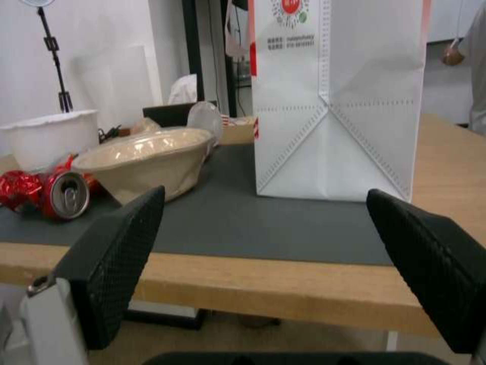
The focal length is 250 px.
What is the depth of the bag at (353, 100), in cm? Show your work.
Actual span ~ 18.7 cm
Edges: (252, 100), (420, 100)
Apparent span = 420 - 252 = 168 px
Distance from the camera = focal length * actual span / apparent span = 250 * 18.7 / 168 = 27.8 cm
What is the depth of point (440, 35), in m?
2.09
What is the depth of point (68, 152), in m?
0.62
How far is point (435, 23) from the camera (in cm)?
206.9
